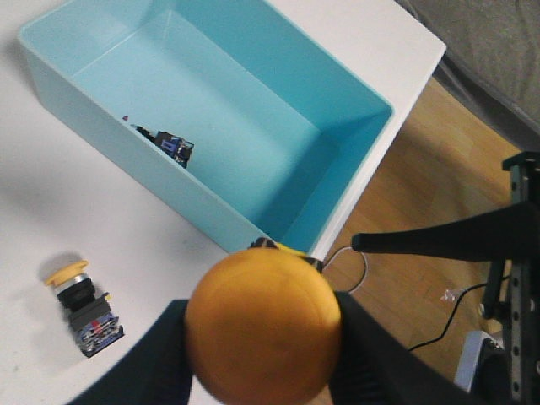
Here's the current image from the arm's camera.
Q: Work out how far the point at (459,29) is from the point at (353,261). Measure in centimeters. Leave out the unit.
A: 93.9
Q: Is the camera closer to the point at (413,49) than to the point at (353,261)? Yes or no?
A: Yes.
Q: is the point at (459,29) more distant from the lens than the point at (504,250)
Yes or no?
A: Yes.
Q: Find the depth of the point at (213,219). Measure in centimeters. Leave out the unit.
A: 40.1
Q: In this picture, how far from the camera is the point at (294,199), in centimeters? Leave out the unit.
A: 50.9
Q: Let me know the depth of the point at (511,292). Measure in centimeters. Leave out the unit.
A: 19.0
